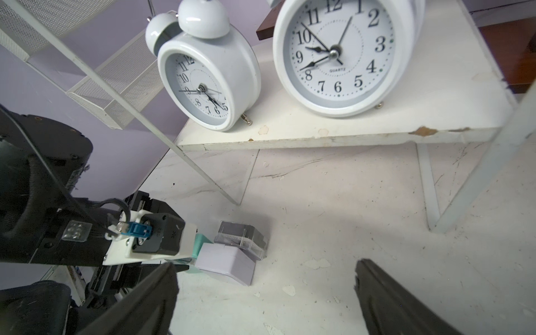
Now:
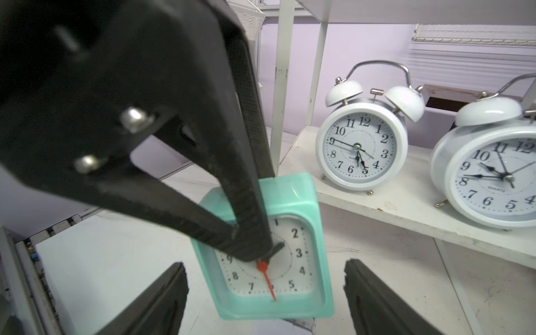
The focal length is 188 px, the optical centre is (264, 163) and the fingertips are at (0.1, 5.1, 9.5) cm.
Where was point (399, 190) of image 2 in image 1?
[282, 105]
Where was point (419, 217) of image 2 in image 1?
[285, 133]
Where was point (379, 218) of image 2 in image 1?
[255, 147]
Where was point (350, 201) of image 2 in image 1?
[228, 141]
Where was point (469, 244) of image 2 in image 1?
[331, 143]
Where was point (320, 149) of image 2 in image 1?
[179, 106]
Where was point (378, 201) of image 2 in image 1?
[254, 129]
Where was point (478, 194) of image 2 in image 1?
[327, 84]
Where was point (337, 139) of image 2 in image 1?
[188, 87]
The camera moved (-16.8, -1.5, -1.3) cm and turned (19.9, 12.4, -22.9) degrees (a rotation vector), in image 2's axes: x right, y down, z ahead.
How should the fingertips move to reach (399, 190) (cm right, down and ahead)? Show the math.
Match in image 1: (282, 105)
Lens distortion: small
Corrected for the turn = (282, 105) rotated by (-19.9, -12.4, 22.9) degrees = (249, 174)
Parallax in x = 249 - 399 = -150 px
Pixels from centre = 249 - 264 = -15 px
Depth = (focal length · move right - pixels from centre · move ahead) / parallax = (188 · (-16.8) - (-15) · (-1.3)) / (-150) = (-3158.4 - 19.5) / (-150) = -3177.9 / (-150) = 21.2 cm
Right of the camera ≈ 15.2 cm
Down from the camera ≈ 2.8 cm
Offset = (right, down, depth) - fingertips = (15.2, 2.8, 21.2) - (0.1, 5.1, 9.5) = (15.1, -2.3, 11.7) cm
Between the fingers? no
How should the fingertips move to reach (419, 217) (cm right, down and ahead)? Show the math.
Match in image 1: (285, 133)
Lens distortion: small
Corrected for the turn = (285, 133) rotated by (-19.9, -12.4, 22.9) degrees = (242, 200)
Parallax in x = 242 - 419 = -177 px
Pixels from centre = 242 - 264 = -22 px
Depth = (focal length · move right - pixels from centre · move ahead) / parallax = (188 · (-16.8) - (-22) · (-1.3)) / (-177) = (-3158.4 - 28.6) / (-177) = -3187 / (-177) = 18.0 cm
Right of the camera ≈ 14.8 cm
Down from the camera ≈ 4.9 cm
Offset = (right, down, depth) - fingertips = (14.8, 4.9, 18.0) - (0.1, 5.1, 9.5) = (14.7, -0.2, 8.5) cm
Between the fingers? no
